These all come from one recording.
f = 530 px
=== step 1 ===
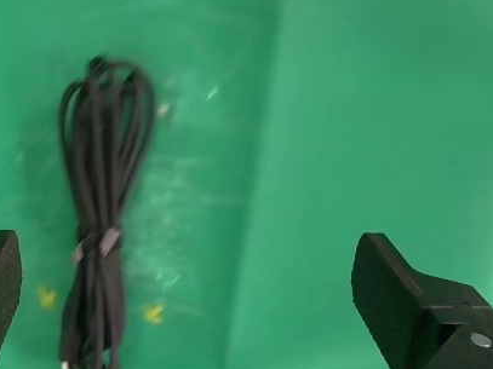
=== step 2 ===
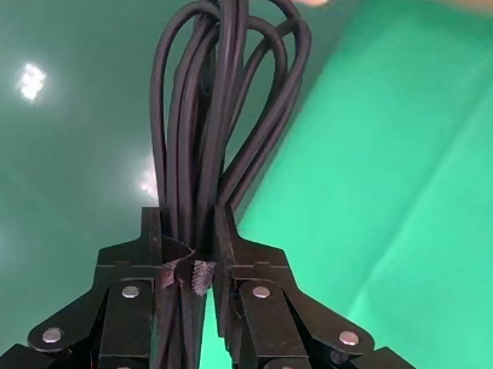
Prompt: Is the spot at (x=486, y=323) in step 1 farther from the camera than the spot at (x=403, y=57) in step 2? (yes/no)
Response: No

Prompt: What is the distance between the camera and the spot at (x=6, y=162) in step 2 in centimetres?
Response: Approximately 56.4 centimeters

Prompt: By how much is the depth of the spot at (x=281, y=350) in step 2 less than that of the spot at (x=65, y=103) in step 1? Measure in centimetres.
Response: 16.8 centimeters

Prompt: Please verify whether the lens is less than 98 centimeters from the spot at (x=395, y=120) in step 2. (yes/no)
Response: Yes

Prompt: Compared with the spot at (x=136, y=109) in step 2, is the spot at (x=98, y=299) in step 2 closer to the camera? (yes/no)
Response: Yes

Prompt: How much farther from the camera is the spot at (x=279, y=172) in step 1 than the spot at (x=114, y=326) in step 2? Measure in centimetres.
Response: 18.5 centimeters

